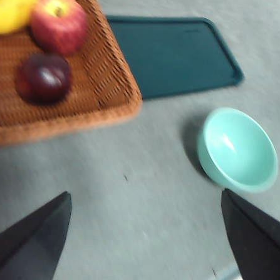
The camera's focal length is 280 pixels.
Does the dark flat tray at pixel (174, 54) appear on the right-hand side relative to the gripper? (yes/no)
yes
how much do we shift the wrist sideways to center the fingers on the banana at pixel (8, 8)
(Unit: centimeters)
left by 16.9 centimeters
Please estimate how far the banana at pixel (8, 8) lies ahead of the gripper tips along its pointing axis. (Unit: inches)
10.7 inches
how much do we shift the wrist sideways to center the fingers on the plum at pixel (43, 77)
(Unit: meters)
left by 0.112 meters
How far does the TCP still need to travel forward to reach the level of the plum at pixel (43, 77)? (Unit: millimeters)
201 millimeters
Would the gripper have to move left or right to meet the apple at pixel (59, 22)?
left
